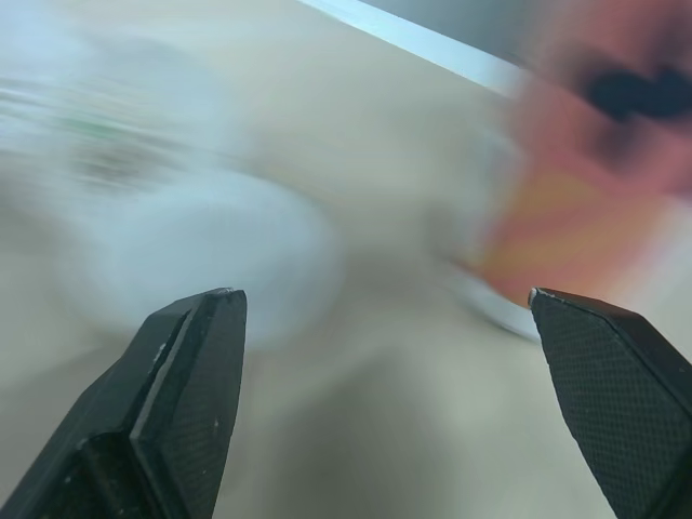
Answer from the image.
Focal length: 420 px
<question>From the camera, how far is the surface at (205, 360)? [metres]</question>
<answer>Roughly 0.071 meters.</answer>
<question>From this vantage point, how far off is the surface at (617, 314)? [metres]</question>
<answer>Roughly 0.076 meters.</answer>
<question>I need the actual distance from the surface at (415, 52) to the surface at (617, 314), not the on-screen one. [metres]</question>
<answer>Roughly 0.407 meters.</answer>
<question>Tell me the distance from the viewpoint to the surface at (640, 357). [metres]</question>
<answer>Roughly 0.066 meters.</answer>
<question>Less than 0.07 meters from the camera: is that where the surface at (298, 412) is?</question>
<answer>No.</answer>
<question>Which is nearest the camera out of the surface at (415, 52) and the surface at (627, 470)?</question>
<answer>The surface at (627, 470).</answer>
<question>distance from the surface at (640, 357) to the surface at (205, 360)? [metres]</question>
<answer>Roughly 0.070 meters.</answer>
